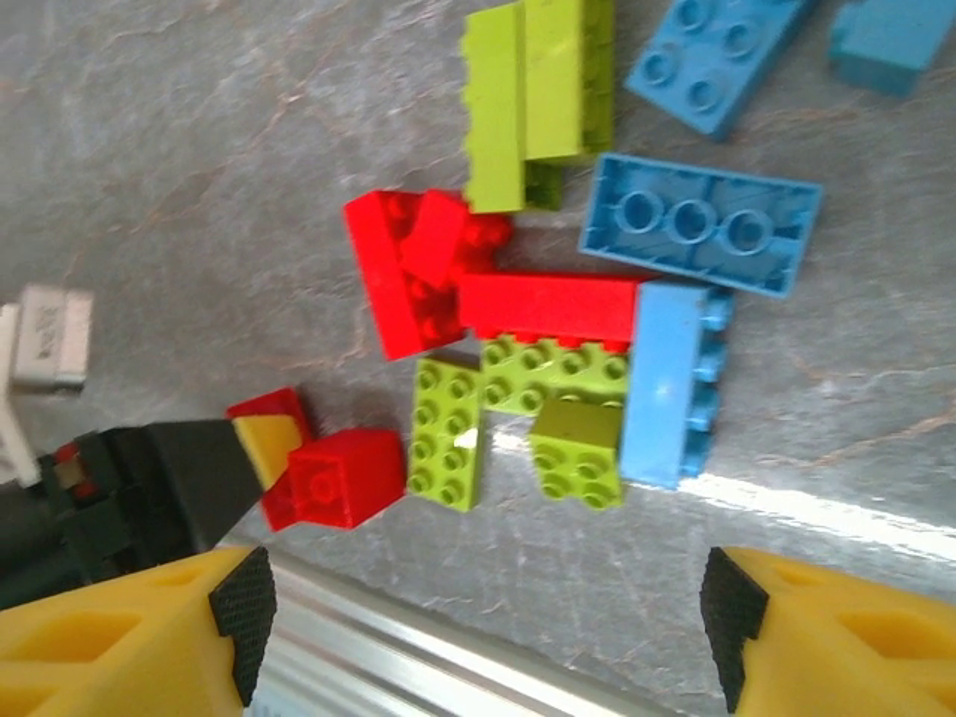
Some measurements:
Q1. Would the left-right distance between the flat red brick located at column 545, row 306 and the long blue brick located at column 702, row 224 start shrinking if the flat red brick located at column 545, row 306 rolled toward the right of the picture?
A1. yes

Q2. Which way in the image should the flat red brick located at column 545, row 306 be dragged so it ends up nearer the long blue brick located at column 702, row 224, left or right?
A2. right

